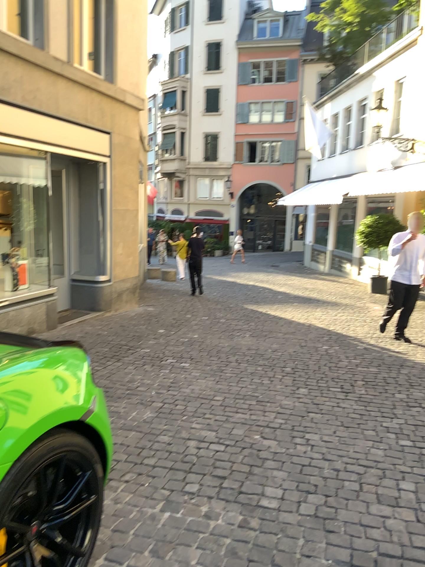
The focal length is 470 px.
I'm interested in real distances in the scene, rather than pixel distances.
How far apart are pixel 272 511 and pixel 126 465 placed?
0.94 m

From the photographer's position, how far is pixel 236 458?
299 centimetres

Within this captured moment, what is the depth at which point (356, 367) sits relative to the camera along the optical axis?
486 centimetres

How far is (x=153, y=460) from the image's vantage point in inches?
115

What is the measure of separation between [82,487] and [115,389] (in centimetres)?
219

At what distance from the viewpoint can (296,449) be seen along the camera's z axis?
3160 millimetres

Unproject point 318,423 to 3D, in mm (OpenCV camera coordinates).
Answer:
(828, 1126, 3650)

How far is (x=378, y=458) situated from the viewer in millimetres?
3016

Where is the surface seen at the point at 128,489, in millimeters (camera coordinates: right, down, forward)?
(-456, 1162, 2586)

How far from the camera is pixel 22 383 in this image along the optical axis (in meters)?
1.56

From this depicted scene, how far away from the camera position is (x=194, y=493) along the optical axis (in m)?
2.56

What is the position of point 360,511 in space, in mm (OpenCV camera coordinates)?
(769, 1208, 2434)

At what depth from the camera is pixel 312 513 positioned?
2412mm

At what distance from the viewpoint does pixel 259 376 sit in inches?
179

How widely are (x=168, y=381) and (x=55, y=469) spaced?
2.63 m
